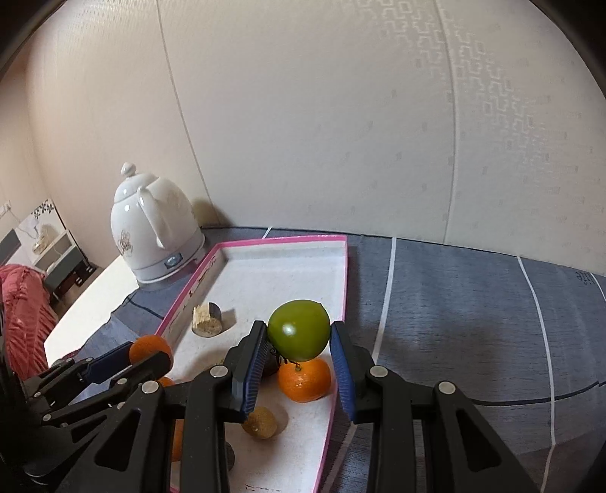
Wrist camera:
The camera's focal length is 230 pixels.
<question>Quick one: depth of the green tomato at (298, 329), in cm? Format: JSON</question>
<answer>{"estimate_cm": 10.4}</answer>
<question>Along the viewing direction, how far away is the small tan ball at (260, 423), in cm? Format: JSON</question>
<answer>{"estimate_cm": 13.2}</answer>
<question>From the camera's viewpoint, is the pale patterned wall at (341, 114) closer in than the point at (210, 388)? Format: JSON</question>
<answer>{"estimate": false}</answer>
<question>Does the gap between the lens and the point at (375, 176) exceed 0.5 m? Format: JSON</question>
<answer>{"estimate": false}</answer>
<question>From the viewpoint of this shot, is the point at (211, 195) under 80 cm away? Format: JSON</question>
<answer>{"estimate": true}</answer>
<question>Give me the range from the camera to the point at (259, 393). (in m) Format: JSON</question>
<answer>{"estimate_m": 0.171}</answer>
